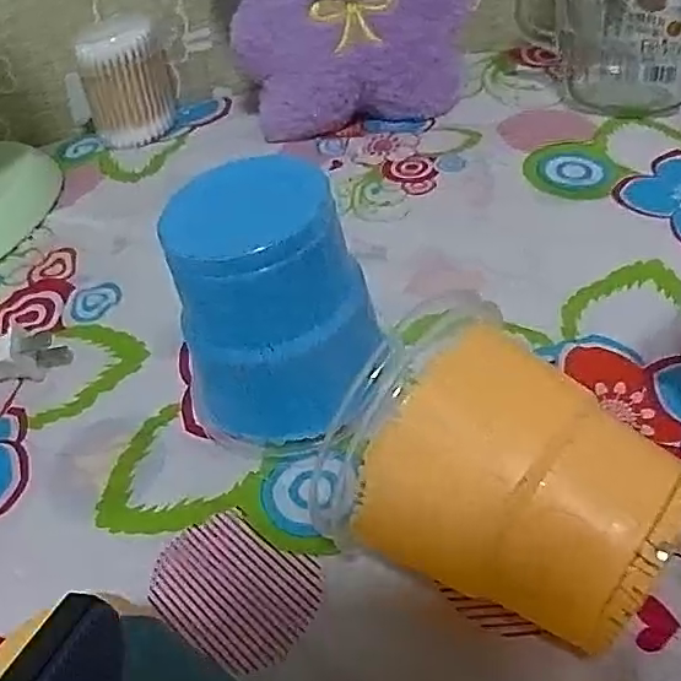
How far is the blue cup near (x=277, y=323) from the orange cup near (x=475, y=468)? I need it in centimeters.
Looks like 8.0 cm.
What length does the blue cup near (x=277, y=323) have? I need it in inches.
It measures roughly 3.6 in.
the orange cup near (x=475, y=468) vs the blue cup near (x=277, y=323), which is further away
the blue cup
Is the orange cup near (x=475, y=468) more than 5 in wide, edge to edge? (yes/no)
no
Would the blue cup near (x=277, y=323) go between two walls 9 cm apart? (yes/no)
yes
